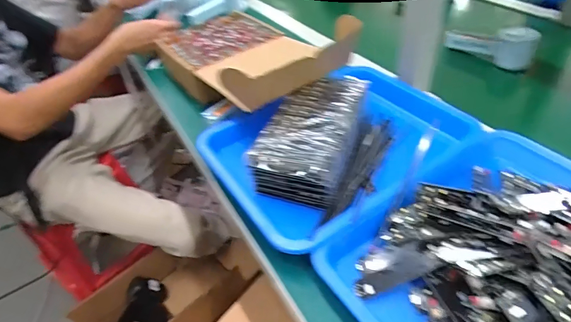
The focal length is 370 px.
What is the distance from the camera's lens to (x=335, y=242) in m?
0.398

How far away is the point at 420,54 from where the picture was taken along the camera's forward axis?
0.601 metres

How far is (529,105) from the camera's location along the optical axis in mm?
896

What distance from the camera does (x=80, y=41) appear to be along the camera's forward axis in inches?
37.66

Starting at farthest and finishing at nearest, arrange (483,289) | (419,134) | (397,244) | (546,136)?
(546,136), (419,134), (397,244), (483,289)

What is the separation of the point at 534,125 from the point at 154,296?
3.456 feet

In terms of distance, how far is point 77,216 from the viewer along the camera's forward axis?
2.911 ft

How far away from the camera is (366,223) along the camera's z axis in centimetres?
41.6

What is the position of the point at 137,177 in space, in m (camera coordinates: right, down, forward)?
(-0.493, 0.053, 1.228)

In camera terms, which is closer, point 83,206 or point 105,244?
point 83,206

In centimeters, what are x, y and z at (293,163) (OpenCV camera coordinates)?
(0.9, 0.3, 43.2)

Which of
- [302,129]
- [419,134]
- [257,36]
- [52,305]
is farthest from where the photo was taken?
[52,305]

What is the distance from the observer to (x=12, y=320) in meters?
1.099

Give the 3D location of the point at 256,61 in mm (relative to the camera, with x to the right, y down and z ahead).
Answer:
(-50, -171, 638)

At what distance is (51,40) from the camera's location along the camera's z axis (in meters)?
0.997

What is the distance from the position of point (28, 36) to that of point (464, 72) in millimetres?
1051

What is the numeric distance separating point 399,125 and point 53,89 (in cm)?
67.7

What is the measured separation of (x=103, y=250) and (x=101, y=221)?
1.748 feet

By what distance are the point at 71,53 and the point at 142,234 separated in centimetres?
52.6

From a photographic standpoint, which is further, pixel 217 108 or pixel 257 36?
pixel 257 36

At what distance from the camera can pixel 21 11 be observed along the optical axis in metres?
0.926

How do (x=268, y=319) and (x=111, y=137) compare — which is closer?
(x=268, y=319)

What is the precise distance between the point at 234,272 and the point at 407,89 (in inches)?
26.43
